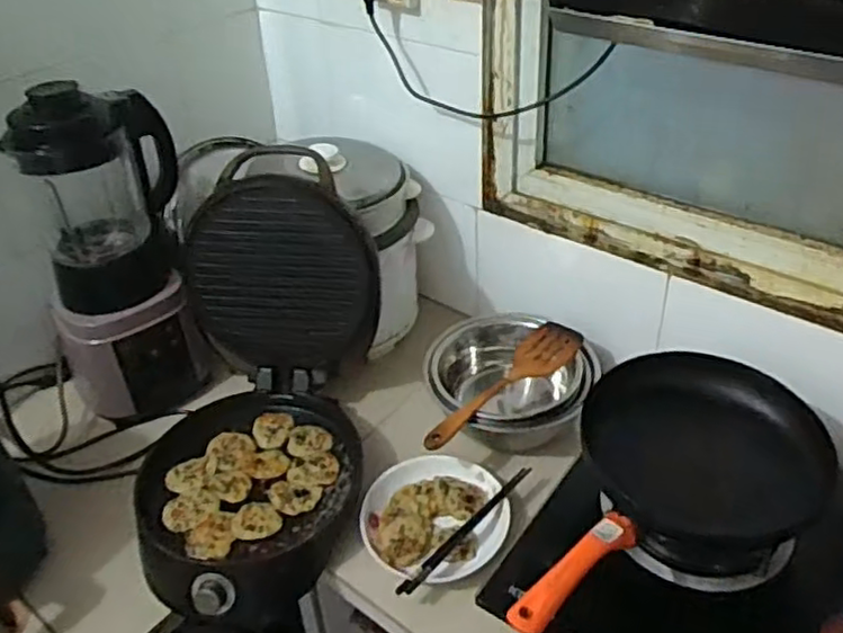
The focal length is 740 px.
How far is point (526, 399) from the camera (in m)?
1.027
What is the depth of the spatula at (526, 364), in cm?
104.5
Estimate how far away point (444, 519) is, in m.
0.937
